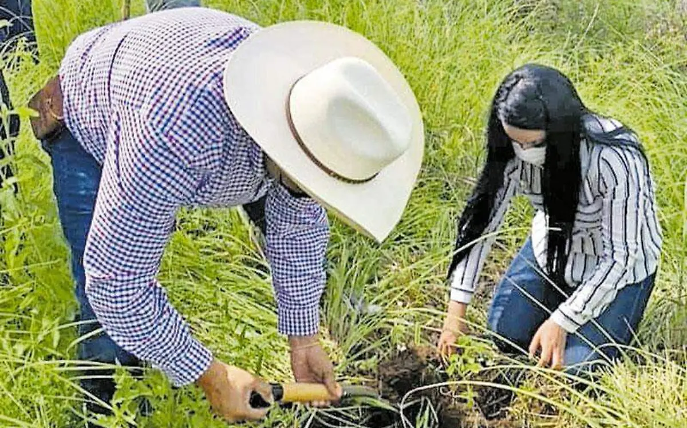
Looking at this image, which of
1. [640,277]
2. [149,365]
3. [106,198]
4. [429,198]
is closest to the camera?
[106,198]

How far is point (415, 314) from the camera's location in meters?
2.52

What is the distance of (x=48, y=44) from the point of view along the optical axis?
11.1ft

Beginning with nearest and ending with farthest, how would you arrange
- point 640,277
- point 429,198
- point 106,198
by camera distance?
point 106,198 → point 640,277 → point 429,198

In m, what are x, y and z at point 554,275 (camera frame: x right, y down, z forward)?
(0.53, 0.15, 2.45)

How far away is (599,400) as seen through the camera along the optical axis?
205 cm

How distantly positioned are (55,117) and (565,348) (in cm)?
129

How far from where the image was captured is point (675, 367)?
6.84 ft

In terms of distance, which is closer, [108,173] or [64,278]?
[108,173]

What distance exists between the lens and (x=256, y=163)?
1617mm

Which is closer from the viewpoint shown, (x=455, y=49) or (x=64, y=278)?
(x=64, y=278)

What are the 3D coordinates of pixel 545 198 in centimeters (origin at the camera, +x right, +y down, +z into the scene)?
(47, -4, 227)

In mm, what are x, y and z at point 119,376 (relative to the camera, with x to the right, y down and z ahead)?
(-388, 283, 1690)

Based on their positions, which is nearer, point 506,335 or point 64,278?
point 64,278

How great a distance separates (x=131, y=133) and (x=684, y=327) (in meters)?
1.50

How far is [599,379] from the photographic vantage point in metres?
2.22

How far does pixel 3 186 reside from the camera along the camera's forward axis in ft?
5.89

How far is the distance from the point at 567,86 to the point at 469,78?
3.48 feet

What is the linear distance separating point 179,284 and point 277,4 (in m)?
1.48

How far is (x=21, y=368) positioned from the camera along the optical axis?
1.83 m

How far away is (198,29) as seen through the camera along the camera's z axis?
5.30 feet

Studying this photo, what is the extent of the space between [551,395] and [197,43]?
122cm

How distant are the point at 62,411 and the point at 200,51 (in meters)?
0.85
